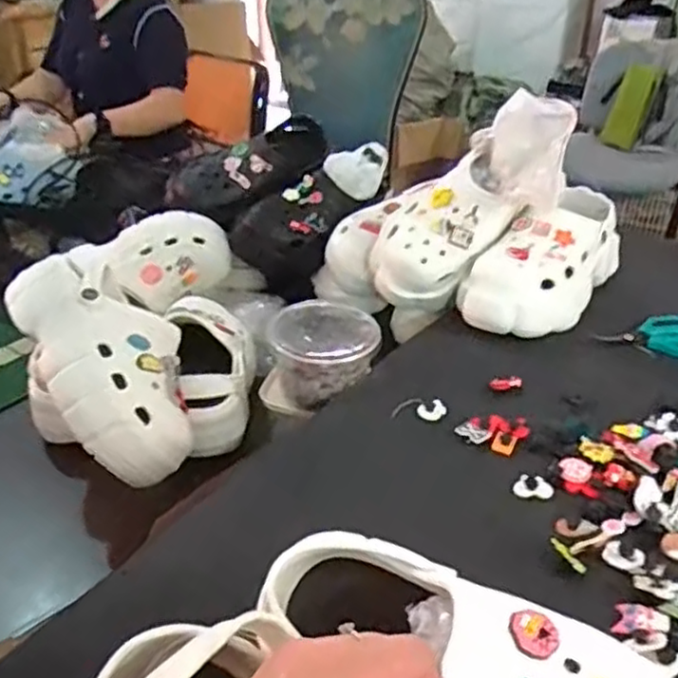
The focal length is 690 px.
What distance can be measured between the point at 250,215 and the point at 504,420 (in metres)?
0.504

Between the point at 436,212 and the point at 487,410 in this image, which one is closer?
the point at 487,410

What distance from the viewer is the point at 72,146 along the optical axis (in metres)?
1.378

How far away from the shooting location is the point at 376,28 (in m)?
1.925

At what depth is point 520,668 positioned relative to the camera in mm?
318

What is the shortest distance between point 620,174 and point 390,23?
3.273ft

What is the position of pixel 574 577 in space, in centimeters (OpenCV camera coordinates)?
(16.5, 16.8, 48.6)

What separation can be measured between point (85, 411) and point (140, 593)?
0.561 feet

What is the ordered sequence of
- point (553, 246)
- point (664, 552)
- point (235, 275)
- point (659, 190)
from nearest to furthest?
1. point (664, 552)
2. point (553, 246)
3. point (235, 275)
4. point (659, 190)

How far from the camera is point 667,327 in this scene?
2.501 ft

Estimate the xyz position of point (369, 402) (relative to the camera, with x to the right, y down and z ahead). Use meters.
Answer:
(0.030, 0.060, 0.662)

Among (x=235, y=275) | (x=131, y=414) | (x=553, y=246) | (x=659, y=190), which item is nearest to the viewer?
(x=131, y=414)

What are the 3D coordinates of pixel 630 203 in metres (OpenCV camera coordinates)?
(1.033, -0.479, 2.448)

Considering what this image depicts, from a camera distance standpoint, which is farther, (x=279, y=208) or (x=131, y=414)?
(x=279, y=208)

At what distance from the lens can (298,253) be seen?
0.979m

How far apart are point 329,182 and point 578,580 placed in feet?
2.247

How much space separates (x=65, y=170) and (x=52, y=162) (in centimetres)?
6.2

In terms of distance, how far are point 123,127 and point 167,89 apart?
0.194 meters

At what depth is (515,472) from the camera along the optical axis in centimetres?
57.4

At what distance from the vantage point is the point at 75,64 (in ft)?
5.715

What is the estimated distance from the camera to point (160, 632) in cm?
36.3

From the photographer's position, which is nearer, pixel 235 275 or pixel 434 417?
pixel 434 417

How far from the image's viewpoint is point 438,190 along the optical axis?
81.6 cm
